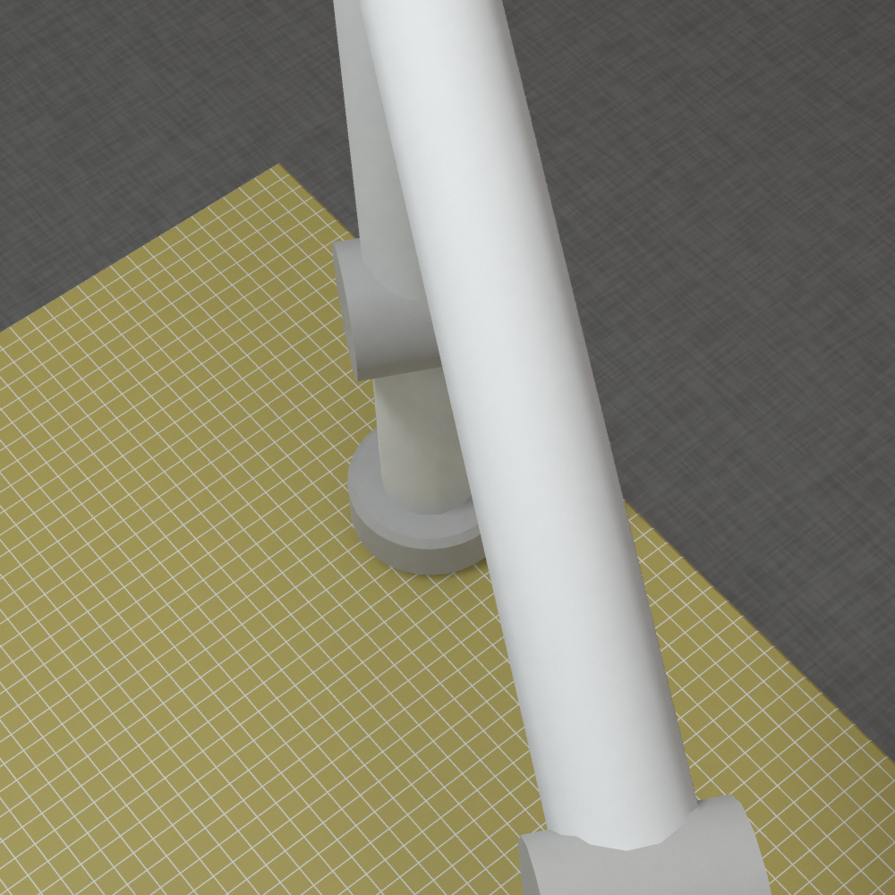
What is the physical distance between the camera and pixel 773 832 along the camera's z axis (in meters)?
1.09

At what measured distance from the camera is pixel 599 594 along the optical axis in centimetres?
73.7

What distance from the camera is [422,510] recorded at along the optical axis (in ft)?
3.79

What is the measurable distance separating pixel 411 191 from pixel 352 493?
1.321 ft

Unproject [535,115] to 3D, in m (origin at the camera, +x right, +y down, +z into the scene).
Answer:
(0.098, -0.370, 2.409)

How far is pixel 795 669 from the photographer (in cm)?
114.0

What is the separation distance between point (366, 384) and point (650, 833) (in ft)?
1.86

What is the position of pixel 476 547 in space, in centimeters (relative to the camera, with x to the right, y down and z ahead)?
(1.6, 5.4, 116.3)

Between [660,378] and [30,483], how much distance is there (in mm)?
1091

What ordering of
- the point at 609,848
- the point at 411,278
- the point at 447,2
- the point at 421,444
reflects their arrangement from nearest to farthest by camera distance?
the point at 609,848 < the point at 447,2 < the point at 411,278 < the point at 421,444

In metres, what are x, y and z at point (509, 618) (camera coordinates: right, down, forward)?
(0.022, 0.059, 0.750)

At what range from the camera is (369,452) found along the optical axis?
118.0 cm

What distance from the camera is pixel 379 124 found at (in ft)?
3.07

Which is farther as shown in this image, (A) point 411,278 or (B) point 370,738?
(B) point 370,738

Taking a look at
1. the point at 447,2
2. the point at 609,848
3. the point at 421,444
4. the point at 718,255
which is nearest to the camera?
the point at 609,848

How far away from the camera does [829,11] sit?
2.49 meters

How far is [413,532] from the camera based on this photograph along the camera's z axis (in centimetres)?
115.1

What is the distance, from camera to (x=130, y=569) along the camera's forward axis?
3.882 feet

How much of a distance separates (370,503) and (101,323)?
0.739 ft

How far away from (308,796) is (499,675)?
12.0 cm

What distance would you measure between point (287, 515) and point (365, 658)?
0.10 meters

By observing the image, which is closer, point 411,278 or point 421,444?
point 411,278
